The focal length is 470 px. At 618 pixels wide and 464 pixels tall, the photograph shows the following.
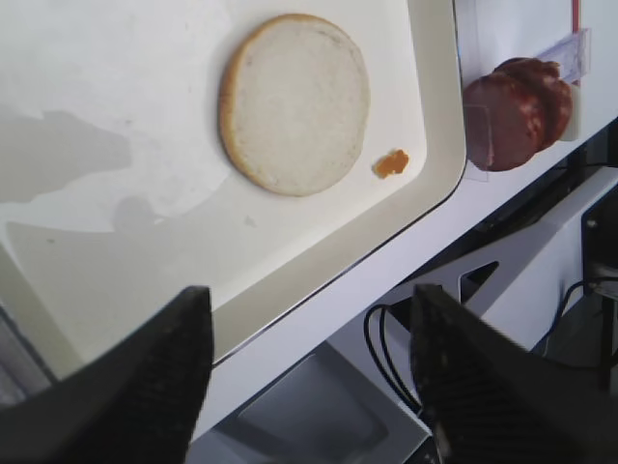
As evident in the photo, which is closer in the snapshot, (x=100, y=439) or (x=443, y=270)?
(x=100, y=439)

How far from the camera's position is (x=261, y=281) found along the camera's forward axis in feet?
0.84

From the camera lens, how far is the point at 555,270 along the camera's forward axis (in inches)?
17.45

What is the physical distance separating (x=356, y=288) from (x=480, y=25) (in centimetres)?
19.1

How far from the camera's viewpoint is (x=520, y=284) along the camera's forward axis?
44.7 cm

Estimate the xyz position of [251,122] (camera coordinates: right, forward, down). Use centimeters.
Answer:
(-2.7, 21.4, -3.9)

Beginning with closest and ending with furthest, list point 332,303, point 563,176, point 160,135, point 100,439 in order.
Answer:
point 100,439 → point 160,135 → point 332,303 → point 563,176

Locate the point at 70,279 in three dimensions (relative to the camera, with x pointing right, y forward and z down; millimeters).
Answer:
(-99, 198, 29)

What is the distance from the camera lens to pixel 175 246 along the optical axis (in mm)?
222

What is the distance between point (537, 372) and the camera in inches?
3.00

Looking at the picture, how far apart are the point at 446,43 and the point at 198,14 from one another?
0.468ft

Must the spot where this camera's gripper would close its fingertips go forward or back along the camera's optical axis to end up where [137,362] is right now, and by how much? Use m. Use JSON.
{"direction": "back", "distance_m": 0.041}

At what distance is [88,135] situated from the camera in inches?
7.37

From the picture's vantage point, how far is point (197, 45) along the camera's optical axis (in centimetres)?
20.3

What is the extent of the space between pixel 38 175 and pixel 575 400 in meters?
0.18

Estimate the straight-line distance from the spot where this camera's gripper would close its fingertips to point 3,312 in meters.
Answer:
0.12

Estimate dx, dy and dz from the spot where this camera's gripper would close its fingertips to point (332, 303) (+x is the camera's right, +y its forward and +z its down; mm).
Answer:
(13, 181, 32)

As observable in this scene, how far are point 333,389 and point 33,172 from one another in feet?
1.28

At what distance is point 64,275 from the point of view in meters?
0.20

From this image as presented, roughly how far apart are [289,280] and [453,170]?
0.432ft

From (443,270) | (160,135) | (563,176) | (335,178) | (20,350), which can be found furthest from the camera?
(443,270)

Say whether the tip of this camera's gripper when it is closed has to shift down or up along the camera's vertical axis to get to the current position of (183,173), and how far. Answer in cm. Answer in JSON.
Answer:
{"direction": "up", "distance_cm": 4.4}

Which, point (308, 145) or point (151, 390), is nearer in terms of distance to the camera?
point (151, 390)

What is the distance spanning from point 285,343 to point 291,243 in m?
0.07

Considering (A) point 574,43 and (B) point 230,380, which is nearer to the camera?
(B) point 230,380

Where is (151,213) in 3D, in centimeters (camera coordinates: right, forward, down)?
(-7.1, 21.1, 0.2)

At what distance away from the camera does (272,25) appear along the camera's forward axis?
0.21 metres
